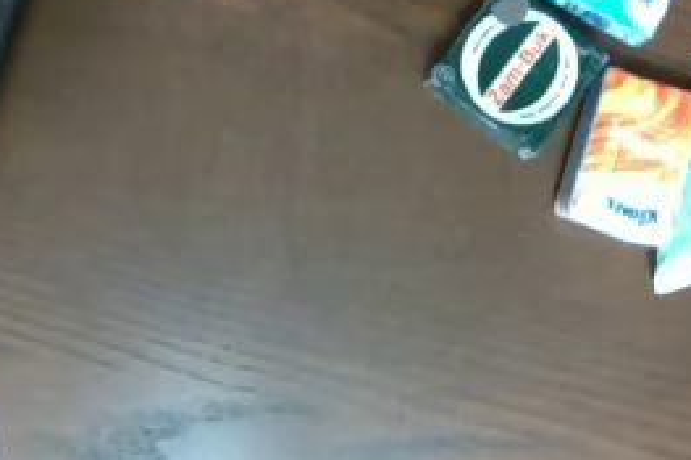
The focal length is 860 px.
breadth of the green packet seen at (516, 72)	6.3 cm
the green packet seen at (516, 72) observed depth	40.0 cm
